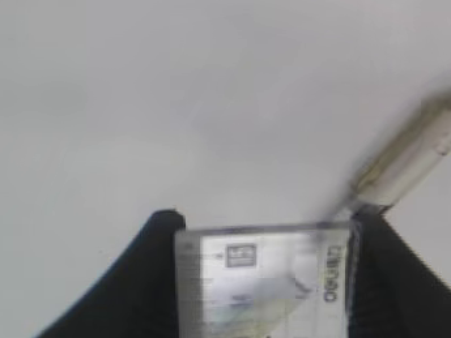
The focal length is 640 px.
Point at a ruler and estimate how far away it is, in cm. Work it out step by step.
Position in the image: (263, 292)
Endpoints: (179, 323), (345, 323)
Apparent size = 345 − 179 = 166 px
Physical size ≈ 2.9 cm
Distance = focal length × physical size / apparent size = 640 × 2.9 / 166 = 11.2 cm
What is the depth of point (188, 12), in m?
0.201
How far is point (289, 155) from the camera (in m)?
0.217
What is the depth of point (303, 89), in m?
0.209
